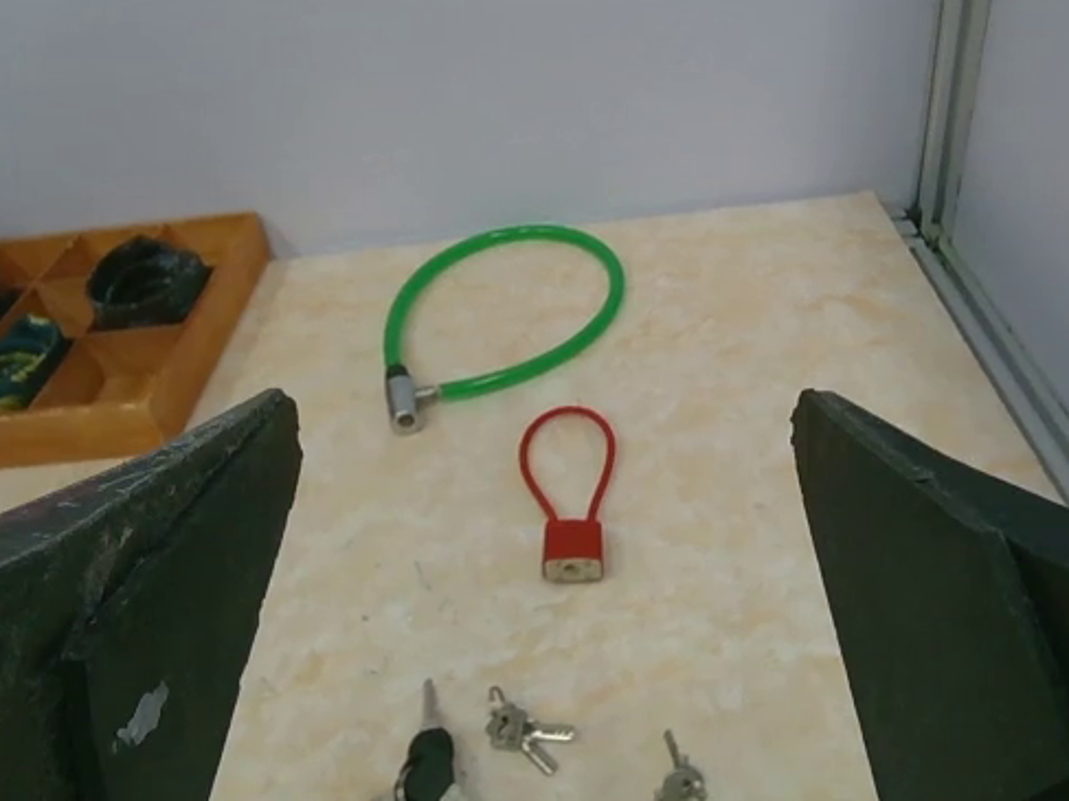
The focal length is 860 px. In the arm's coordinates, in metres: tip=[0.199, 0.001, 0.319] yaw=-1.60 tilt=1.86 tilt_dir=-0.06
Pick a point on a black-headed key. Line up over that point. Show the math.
Black-headed key: pixel (426, 769)
Where the gripper would land: below the image
Error right in the image ~ -0.100 m
Error up in the image ~ 0.093 m
Image right, in the arm's axes = (cos(yaw), sin(yaw)) = (cos(-1.60), sin(-1.60)) = (-0.029, -1.000)
Image up, in the arm's axes = (-sin(yaw), cos(yaw)) = (1.000, -0.029)
Move = error right * image right + error up * image up = -0.100 * (-0.029, -1.000) + 0.093 * (1.000, -0.029) = (0.096, 0.097) m
Goal = tip + move = (0.199, 0.001) + (0.096, 0.097) = (0.295, 0.098) m
Distance to move = sqrt(0.096**2 + 0.097**2) = 0.136 m
Lined up to begin with (within 0.02 m)? 0.136 >= 0.02, so no
